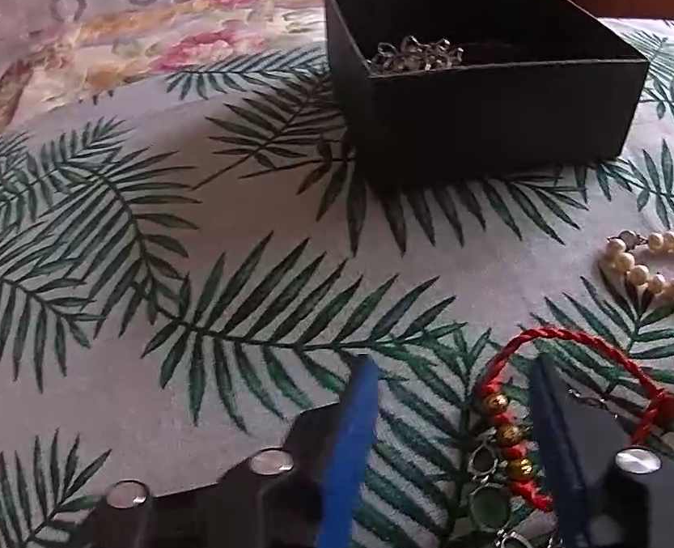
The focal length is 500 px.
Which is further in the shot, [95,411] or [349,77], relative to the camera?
[349,77]

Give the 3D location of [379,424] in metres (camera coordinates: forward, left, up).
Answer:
(0.144, -0.011, -0.045)

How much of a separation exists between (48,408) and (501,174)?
0.689 ft

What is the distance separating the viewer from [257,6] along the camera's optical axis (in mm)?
1144

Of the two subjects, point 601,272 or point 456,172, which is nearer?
point 601,272

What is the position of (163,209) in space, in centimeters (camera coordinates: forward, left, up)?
(21.6, 8.0, 2.8)

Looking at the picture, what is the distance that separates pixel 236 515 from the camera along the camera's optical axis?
71mm

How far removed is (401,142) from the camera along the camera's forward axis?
0.185 meters

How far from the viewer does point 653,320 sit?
6.03 inches

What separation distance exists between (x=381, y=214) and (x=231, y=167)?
8.0 centimetres

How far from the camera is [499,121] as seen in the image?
0.184 metres

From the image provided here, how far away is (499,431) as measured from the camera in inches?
5.17

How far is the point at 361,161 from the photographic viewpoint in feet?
0.732

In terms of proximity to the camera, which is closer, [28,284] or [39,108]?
[28,284]

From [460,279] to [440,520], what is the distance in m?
0.086

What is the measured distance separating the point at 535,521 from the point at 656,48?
14.32 inches

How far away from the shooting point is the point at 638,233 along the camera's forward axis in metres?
0.177

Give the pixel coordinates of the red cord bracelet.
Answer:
[521, 422]
